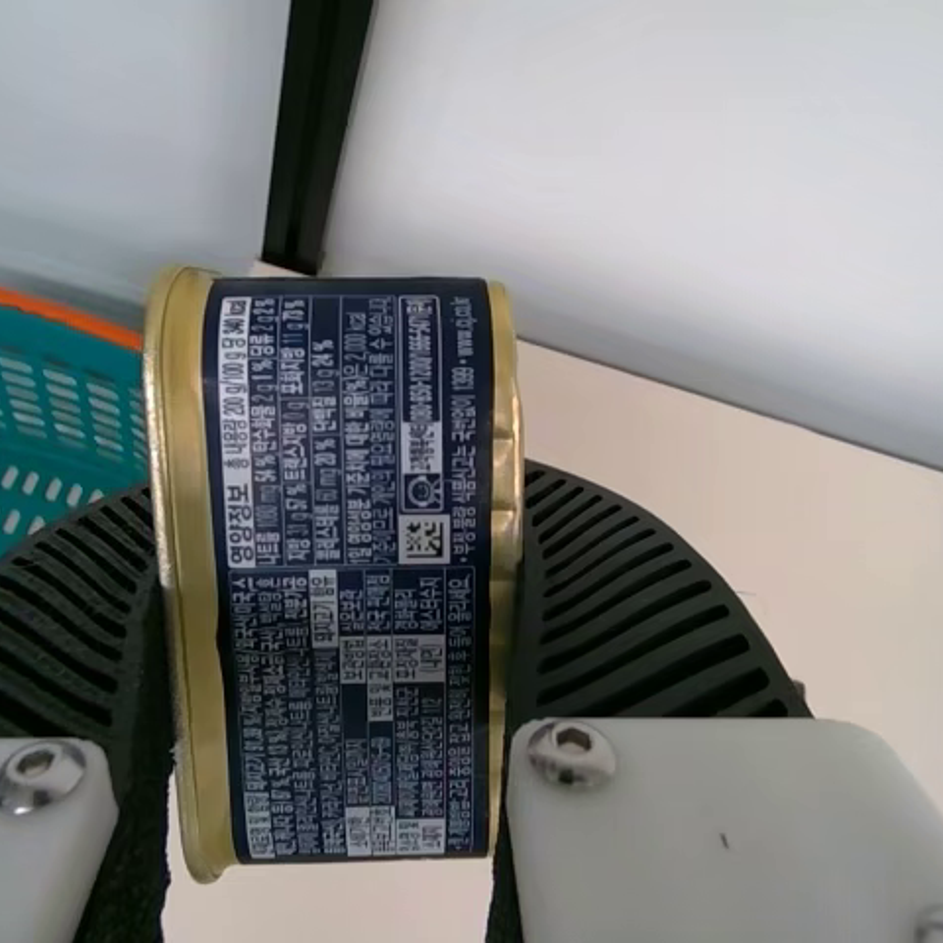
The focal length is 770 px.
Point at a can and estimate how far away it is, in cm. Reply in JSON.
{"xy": [338, 456], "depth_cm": 9.8}
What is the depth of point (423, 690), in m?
0.10
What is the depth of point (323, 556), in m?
0.10
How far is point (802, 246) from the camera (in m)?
0.51
